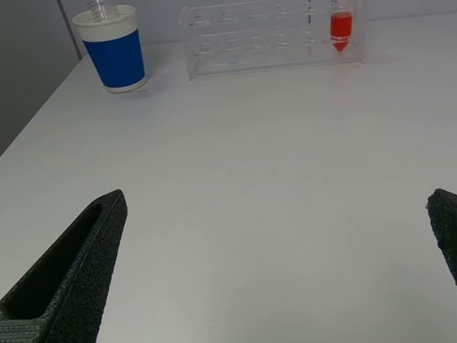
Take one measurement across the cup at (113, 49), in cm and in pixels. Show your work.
Physical size ≈ 6.5 cm
Opposite edges: (89, 54), (140, 45)
Size in pixels = √((140 - 89)² + (54 - 45)²) = 52 px
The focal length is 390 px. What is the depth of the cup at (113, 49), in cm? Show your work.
Distance = focal length × physical size / size in pixels = 390 × 6.5 / 52 = 48.8 cm
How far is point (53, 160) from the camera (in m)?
0.417
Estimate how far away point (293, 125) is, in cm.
41.3
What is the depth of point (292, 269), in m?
0.273
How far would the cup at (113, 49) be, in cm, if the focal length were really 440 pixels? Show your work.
Distance = focal length × physical size / size in pixels = 440 × 6.5 / 52 = 55.0 cm
